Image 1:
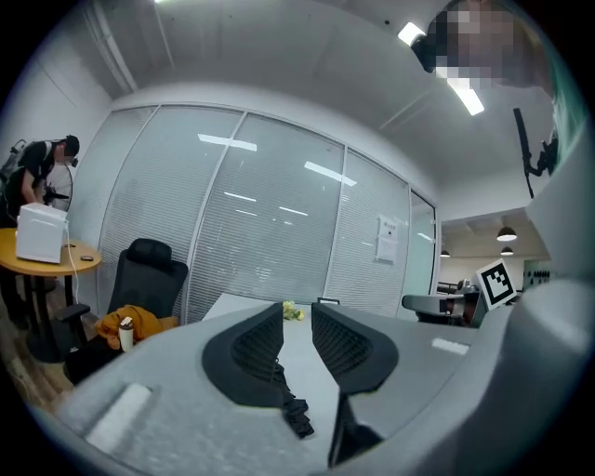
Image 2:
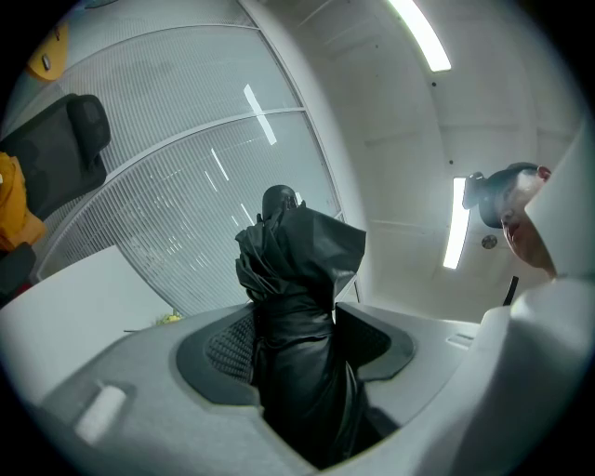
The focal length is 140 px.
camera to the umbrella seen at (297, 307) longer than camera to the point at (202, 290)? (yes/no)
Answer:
No.
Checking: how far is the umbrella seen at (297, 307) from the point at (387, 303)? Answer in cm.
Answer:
About 355.8 cm.
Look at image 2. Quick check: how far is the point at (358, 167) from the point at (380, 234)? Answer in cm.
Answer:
About 119.9 cm.
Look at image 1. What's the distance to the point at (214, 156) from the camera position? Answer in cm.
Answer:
About 100.0 cm.
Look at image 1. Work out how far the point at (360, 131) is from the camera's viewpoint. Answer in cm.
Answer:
About 152.7 cm.
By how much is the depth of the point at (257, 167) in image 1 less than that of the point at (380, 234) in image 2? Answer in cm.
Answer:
111.5 cm.
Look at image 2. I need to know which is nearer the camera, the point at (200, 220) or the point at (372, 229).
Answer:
The point at (200, 220).
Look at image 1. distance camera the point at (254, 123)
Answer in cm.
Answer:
About 112.7 cm.
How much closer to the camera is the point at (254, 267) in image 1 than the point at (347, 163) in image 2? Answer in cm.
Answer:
55.4 cm.
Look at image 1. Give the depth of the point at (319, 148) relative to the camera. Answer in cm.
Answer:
About 129.3 cm.
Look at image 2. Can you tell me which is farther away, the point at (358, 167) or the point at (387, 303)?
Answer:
The point at (387, 303).
